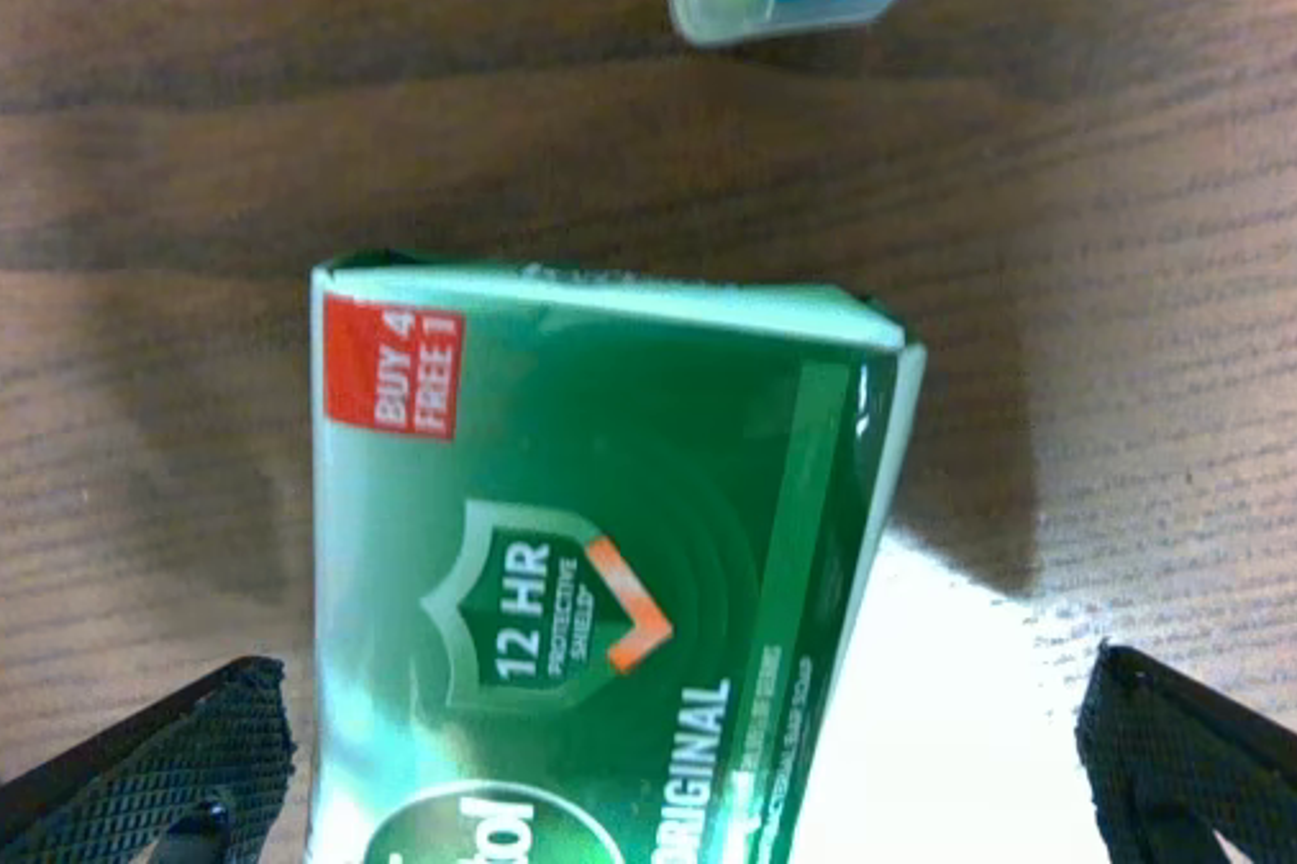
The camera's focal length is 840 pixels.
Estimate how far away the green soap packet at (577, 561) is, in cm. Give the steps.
Physical span ≈ 5.2 cm
Edge pixels: (319, 559), (867, 564)
Span in the image = √((867 − 319)² + (564 − 559)²) = 548 px
Depth = focal length × physical span / span in the image = 840 × 5.2 / 548 = 8.0 cm
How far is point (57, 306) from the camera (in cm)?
9.7
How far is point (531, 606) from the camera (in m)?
0.078
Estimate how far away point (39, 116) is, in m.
0.091
